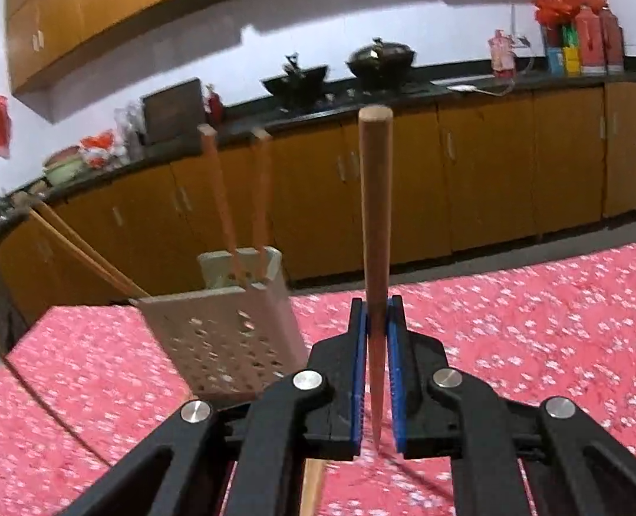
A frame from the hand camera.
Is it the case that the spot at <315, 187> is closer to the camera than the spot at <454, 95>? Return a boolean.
False
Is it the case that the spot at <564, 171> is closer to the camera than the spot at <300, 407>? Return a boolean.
False
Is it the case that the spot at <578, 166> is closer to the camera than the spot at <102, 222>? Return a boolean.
True
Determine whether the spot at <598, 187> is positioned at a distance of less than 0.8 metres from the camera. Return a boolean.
False
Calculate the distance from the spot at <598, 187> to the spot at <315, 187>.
Around 1.31 metres, point to point.
